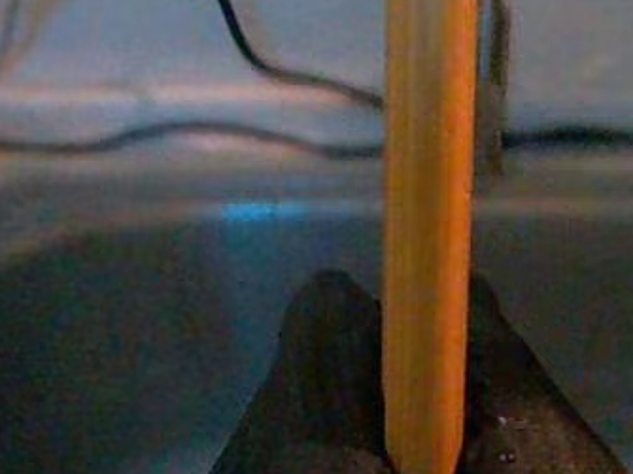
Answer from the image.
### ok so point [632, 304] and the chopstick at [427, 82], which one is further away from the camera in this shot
point [632, 304]

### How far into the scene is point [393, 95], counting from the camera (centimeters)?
6.7 centimeters

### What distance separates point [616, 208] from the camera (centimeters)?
37.9 centimeters

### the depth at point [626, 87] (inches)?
17.6 inches

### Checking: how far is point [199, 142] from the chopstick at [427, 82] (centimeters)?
40.2 centimeters

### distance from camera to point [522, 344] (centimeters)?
7.7 centimeters

